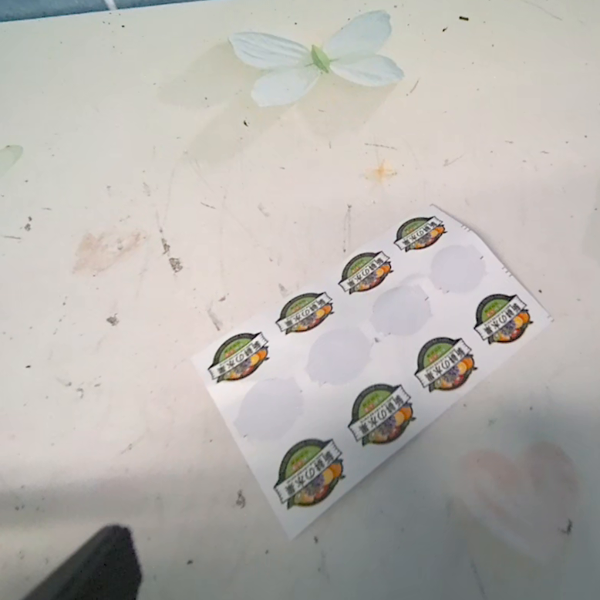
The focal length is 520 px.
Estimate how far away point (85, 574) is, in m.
0.080
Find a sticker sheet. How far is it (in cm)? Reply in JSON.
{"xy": [373, 365], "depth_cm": 19.4}
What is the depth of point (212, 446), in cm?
17.8
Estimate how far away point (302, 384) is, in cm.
19.0
